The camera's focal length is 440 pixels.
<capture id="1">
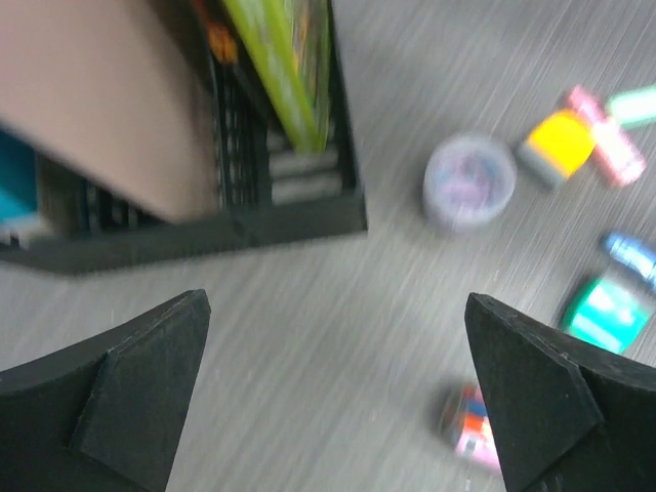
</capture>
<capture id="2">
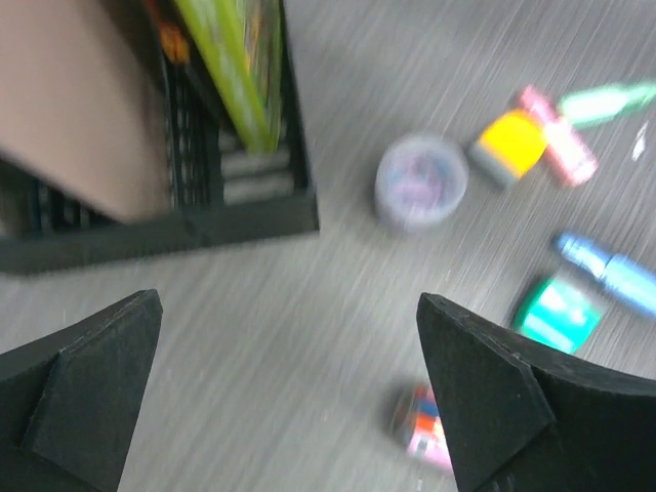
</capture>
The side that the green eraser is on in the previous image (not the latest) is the right.
